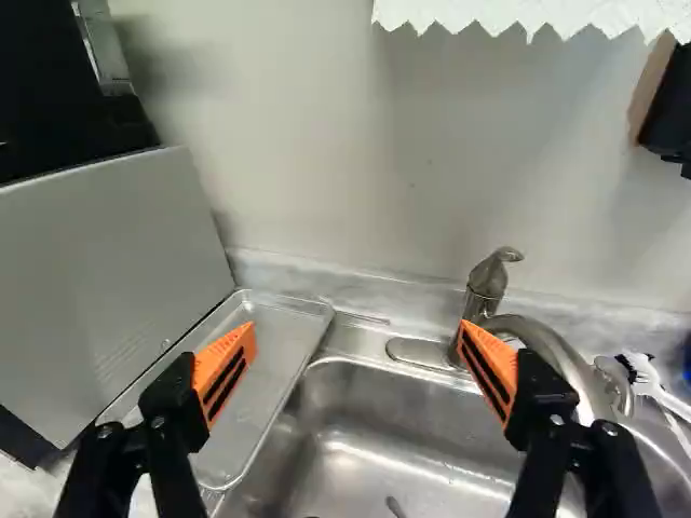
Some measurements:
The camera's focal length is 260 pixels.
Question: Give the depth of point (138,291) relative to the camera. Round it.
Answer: 37 centimetres.

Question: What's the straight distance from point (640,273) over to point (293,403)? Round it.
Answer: 58 centimetres.

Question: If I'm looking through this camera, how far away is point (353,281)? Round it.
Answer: 52 centimetres.

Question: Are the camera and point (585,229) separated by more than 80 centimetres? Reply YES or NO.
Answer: NO.

